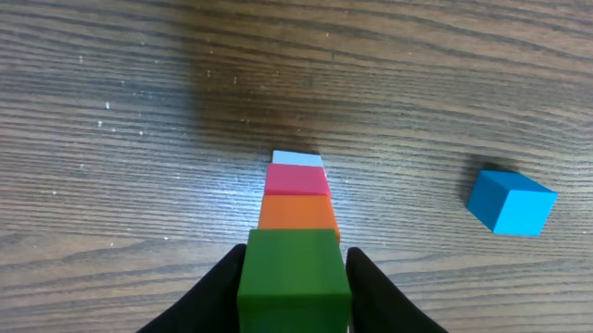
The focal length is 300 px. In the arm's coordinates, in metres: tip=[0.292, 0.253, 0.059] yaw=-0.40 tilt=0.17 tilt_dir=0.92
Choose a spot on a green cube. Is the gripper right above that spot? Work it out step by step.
Green cube: at (293, 297)
Going straight down, the gripper lands at: (295, 262)
Offset right in the picture ≈ -0.001 m
Offset up in the picture ≈ 0.010 m (measured parallel to the ground, though from here the point appears below the landing spot)
Picture right, in the arm's axes = (cos(yaw), sin(yaw)) = (cos(-0.40), sin(-0.40)) = (0.921, -0.389)
Picture up, in the arm's axes = (-sin(yaw), cos(yaw)) = (0.389, 0.921)
Move = offset right · picture right + offset up · picture up = -0.001 · (0.921, -0.389) + 0.010 · (0.389, 0.921) = (0.003, 0.010) m
Target = tip + move = (0.292, 0.253) + (0.003, 0.010) = (0.295, 0.263) m
Distance to move = √(0.003² + 0.010²) = 0.010 m
Lined up (within 0.02 m)? 0.010 < 0.02, so yes
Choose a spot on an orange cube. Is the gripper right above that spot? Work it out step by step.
Orange cube: at (291, 212)
Going straight down, the gripper lands at: (295, 262)
Offset right in the picture ≈ -0.001 m
Offset up in the picture ≈ 0.014 m
Picture right, in the arm's axes = (cos(yaw), sin(yaw)) = (cos(-0.40), sin(-0.40)) = (0.921, -0.389)
Picture up, in the arm's axes = (-sin(yaw), cos(yaw)) = (0.389, 0.921)
Move = offset right · picture right + offset up · picture up = -0.001 · (0.921, -0.389) + 0.014 · (0.389, 0.921) = (0.005, 0.013) m
Target = tip + move = (0.292, 0.253) + (0.005, 0.013) = (0.297, 0.266) m
Distance to move = √(0.005² + 0.013²) = 0.014 m
Lined up (within 0.02 m)? 0.014 < 0.02, so yes
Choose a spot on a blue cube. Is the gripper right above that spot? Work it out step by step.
Blue cube: at (511, 202)
Going straight down, the gripper lands at: (295, 262)
Offset right in the picture ≈ 0.111 m
Offset up in the picture ≈ -0.001 m
Picture right, in the arm's axes = (cos(yaw), sin(yaw)) = (cos(-0.40), sin(-0.40)) = (0.921, -0.389)
Picture up, in the arm's axes = (-sin(yaw), cos(yaw)) = (0.389, 0.921)
Move = offset right · picture right + offset up · picture up = 0.111 · (0.921, -0.389) + (-0.001) · (0.389, 0.921) = (0.102, -0.044) m
Target = tip + move = (0.292, 0.253) + (0.102, -0.044) = (0.394, 0.209) m
Distance to move = √(0.102² + (-0.044)²) = 0.111 m
Lined up (within 0.02 m)? 0.111 ≥ 0.02, so no
